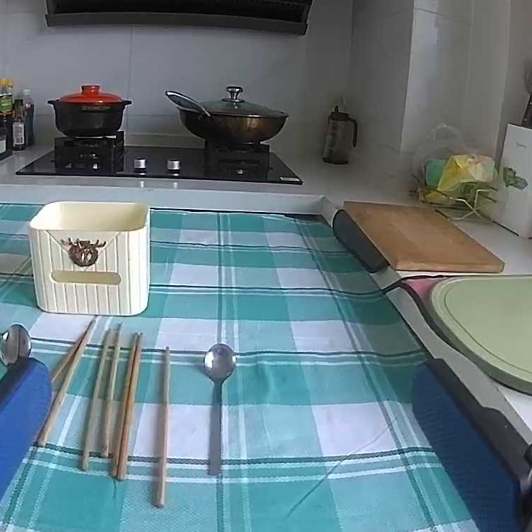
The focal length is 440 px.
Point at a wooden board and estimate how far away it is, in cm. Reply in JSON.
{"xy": [413, 237], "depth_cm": 73.5}
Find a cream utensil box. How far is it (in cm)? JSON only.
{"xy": [89, 247], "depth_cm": 54.4}
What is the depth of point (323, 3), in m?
1.40
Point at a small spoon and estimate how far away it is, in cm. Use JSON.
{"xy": [220, 362], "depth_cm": 48.2}
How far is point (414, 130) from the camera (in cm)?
107.7
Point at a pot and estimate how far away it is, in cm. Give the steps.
Location: (231, 121)
Edge pixels: (181, 119), (281, 112)
Apparent span = √((281 − 181)² + (119 − 112)²) = 100 px
Physical span ≈ 28.2 cm
Distance from the camera = focal length × physical span / apparent span = 440 × 28.2 / 100 = 124.1 cm
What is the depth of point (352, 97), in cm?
144.5
